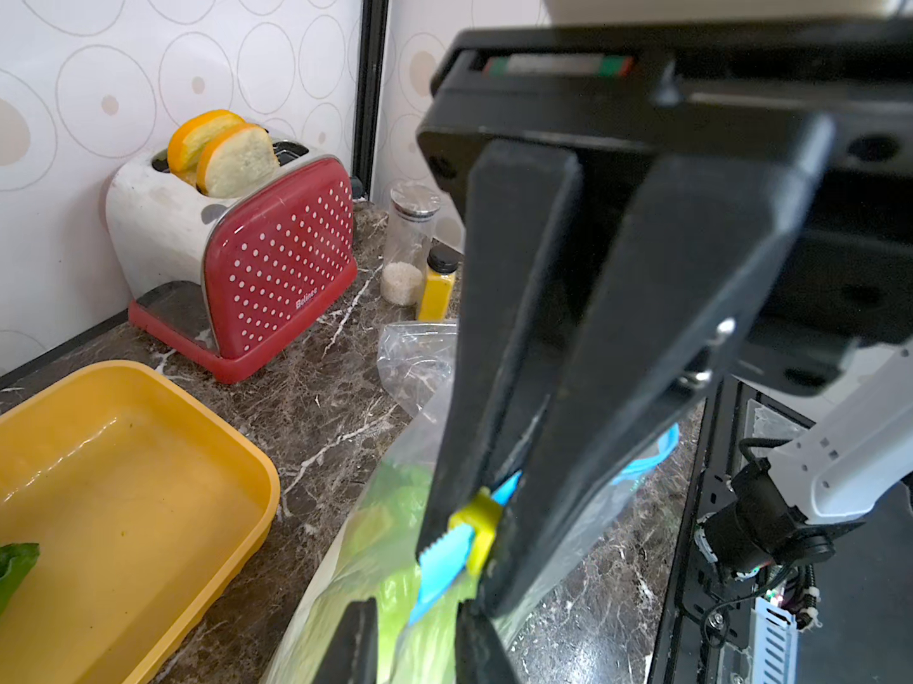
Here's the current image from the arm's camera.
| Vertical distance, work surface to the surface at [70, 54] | 10.0 in |
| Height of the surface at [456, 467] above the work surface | 14.4 in |
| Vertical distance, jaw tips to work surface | 13.1 in |
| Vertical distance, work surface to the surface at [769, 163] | 16.5 in |
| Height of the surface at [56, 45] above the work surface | 10.3 in |
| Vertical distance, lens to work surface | 17.2 in |
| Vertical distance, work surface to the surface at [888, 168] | 16.5 in |
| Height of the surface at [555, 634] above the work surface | 0.0 in |
